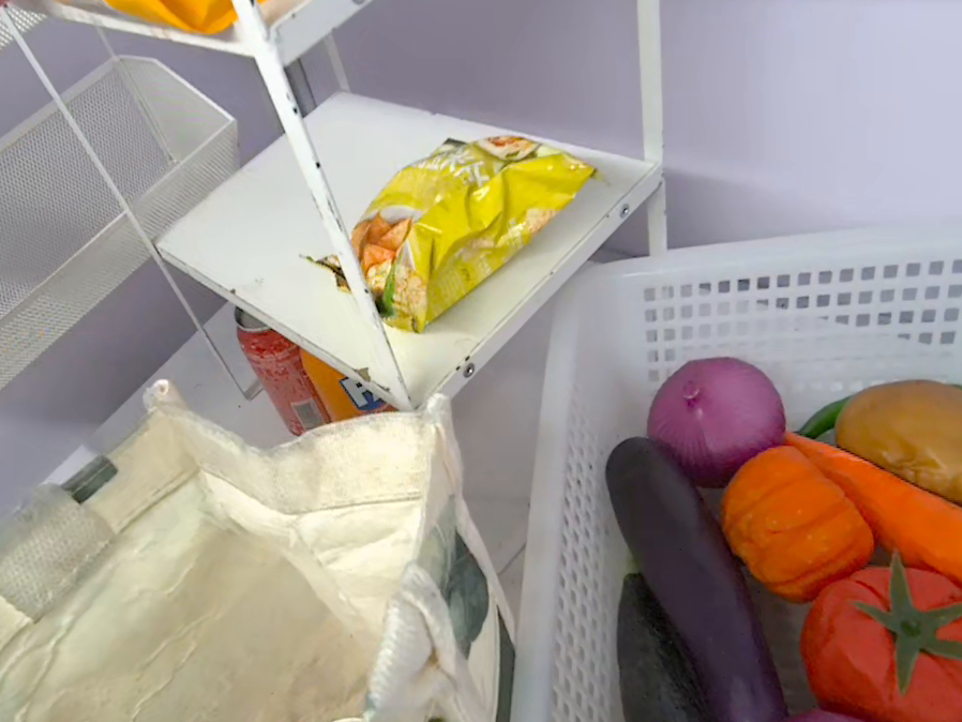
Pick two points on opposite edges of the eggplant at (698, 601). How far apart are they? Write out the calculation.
True size ≈ 4.0 cm
Endpoints: (667, 616), (745, 580)
Size in pixels = √((745 − 667)² + (616 − 580)²) = 86 px
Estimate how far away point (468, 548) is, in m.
0.24
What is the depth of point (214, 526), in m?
0.29
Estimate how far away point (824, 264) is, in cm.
40.6
